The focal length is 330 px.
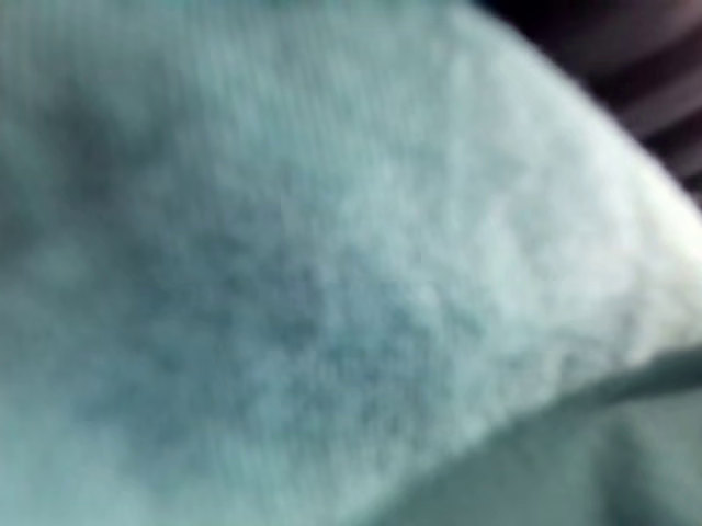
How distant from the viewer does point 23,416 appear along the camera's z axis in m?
0.077

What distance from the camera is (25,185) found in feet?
0.257

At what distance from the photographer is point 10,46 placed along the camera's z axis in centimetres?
7.3

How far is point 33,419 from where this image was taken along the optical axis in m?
0.079

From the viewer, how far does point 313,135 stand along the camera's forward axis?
81mm

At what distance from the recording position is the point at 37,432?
0.079 m

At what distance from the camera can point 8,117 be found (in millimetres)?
71
